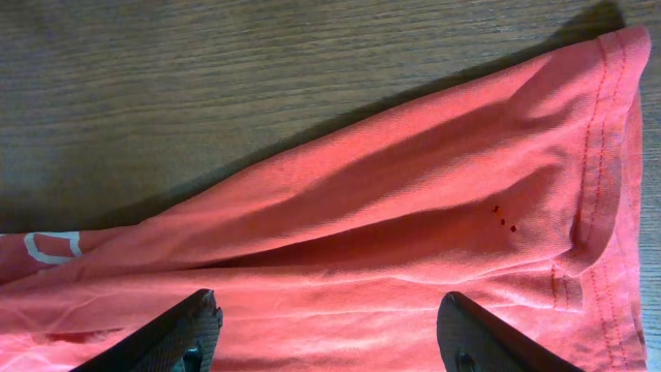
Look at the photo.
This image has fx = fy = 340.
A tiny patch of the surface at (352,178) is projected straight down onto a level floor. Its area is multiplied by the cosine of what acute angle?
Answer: approximately 20 deg
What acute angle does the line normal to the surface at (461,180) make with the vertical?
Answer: approximately 15 deg
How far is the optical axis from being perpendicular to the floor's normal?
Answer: approximately 66 deg
